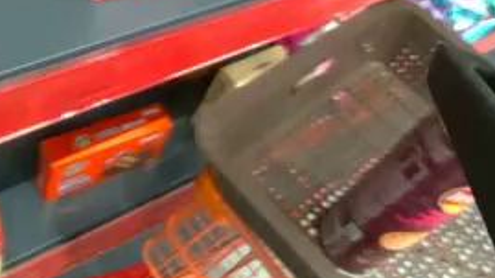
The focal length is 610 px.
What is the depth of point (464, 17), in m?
1.15
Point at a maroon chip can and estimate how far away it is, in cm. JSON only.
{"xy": [411, 194], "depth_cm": 42.0}
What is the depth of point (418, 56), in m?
0.65
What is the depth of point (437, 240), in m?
0.55
